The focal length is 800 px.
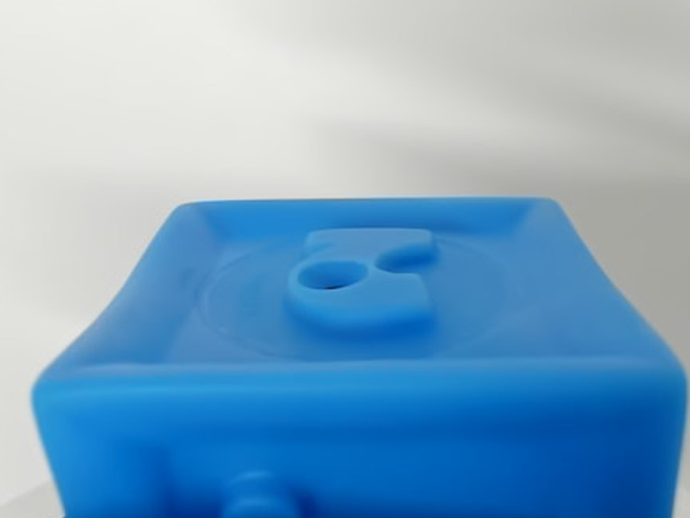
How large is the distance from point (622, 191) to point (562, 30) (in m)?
0.044

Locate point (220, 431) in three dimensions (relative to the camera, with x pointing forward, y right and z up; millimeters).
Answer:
(72, -11, -15)

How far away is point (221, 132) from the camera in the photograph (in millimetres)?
201

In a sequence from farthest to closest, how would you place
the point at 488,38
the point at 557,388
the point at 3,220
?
the point at 3,220 > the point at 488,38 > the point at 557,388

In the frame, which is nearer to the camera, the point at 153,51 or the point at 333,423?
the point at 333,423

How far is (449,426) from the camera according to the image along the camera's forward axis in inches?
2.79

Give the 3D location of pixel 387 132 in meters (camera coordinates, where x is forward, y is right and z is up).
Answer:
(0.199, 0.011, 0.032)

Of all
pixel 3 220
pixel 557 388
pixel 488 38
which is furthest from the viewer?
pixel 3 220

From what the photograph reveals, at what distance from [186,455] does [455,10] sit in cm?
14.4

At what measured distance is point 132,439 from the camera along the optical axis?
73 mm

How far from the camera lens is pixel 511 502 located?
0.075m

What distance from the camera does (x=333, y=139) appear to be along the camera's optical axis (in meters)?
0.200

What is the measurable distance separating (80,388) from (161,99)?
0.139m

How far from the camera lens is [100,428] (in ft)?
0.237

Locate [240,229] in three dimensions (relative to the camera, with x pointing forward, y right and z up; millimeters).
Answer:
(105, -13, 4)

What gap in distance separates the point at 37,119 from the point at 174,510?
5.93 inches

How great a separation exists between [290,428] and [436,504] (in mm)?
16

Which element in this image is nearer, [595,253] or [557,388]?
[557,388]

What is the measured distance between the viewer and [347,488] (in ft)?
0.244

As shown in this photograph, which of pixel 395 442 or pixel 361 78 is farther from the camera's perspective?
pixel 361 78

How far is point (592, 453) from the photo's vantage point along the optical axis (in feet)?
0.236

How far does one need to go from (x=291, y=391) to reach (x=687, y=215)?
164mm

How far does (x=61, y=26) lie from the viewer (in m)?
0.194
